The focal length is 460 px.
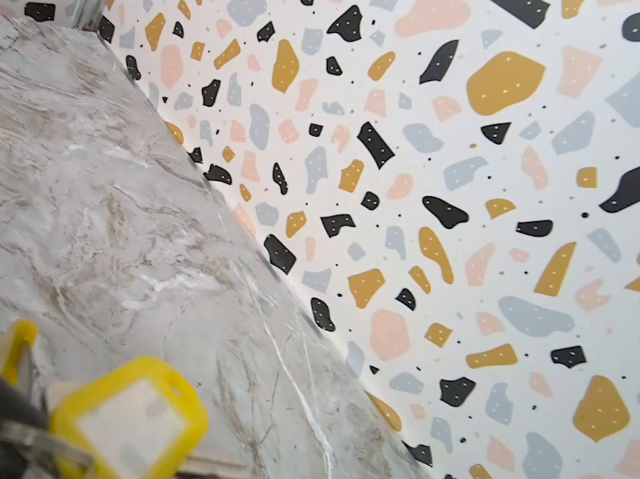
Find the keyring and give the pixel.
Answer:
(15, 348)

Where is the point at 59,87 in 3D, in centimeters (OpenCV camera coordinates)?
(-35.6, -19.9, 55.7)

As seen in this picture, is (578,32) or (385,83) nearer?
(578,32)

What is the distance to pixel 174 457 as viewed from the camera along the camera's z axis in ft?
0.28

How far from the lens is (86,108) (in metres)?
0.57

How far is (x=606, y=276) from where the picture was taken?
53.4 cm

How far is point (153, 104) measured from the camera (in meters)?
0.74

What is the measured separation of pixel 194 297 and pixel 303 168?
9.42 inches

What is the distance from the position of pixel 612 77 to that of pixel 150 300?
48.0cm

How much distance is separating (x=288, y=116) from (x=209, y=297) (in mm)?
267

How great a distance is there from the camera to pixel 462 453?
24.02 inches

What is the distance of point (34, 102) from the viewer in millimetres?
501

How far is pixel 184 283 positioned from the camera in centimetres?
49.5

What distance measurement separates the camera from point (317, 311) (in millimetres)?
663

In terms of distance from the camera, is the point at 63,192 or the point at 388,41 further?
the point at 388,41

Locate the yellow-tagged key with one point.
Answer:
[126,436]

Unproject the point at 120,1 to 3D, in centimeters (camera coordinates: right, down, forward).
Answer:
(-34.4, -38.8, 72.6)

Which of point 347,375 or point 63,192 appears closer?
point 63,192

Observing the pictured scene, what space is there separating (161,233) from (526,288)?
40.5cm
